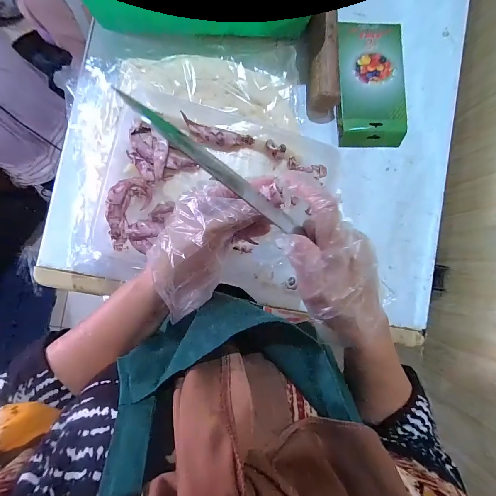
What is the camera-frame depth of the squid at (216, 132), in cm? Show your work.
Edge pixels: (181, 114), (254, 141)
True span parallel to the image plane ≈ 10.7 cm
Span in pixels = √((254 - 181)² + (141 - 114)²) = 78 px
Focal length ≈ 280 px
Distance = focal length · true span / span in pixels = 280 · 10.7 / 78 = 38.4 cm
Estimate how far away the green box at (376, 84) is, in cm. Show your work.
Edge pixels: (372, 24), (371, 147)
True span parallel to the image plane ≈ 21.1 cm
Span in pixels = √((372 - 371)² + (147 - 24)²) = 123 px
Distance = focal length · true span / span in pixels = 280 · 21.1 / 123 = 48.0 cm
